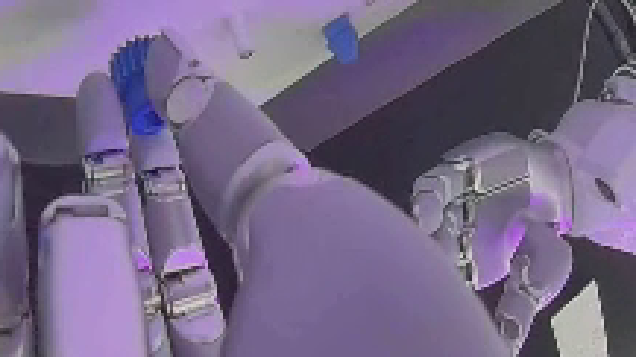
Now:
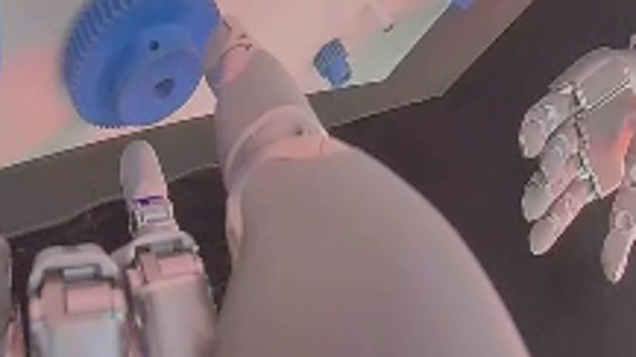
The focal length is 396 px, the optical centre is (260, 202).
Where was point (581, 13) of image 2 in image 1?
[461, 112]
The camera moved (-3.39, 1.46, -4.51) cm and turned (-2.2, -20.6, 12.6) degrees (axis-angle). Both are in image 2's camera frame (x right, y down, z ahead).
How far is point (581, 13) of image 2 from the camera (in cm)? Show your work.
In image 1: (461, 112)
Lens distortion: too large to triangulate
Estimated depth ≈ 57.4 cm
